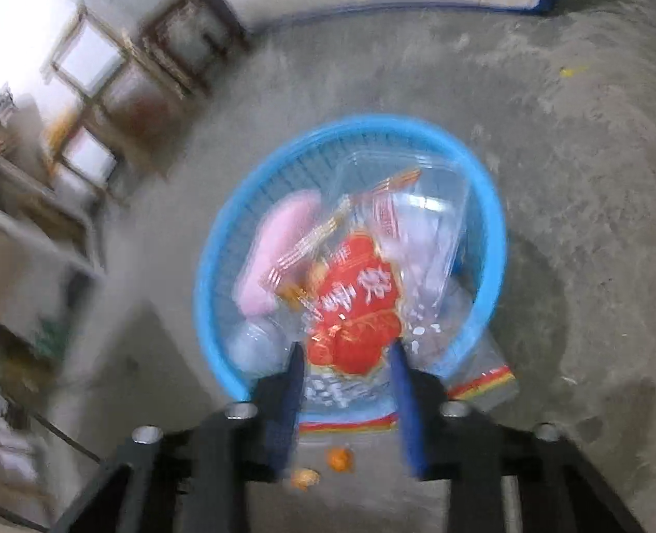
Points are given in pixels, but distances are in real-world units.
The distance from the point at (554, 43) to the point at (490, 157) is 39.7 centimeters.
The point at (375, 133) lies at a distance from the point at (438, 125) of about 30.6 centimeters.
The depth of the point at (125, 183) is 126.3 centimeters.
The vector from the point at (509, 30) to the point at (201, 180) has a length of 88.9 centimeters.
